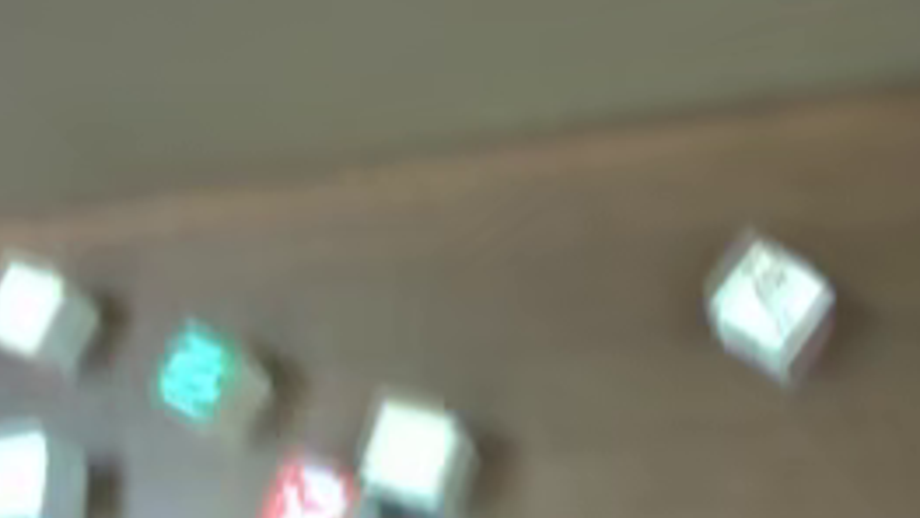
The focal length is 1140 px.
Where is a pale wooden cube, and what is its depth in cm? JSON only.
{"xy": [771, 299], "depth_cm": 39.9}
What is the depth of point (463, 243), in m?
0.47
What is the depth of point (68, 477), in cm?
45.2
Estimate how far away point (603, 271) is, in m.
0.45
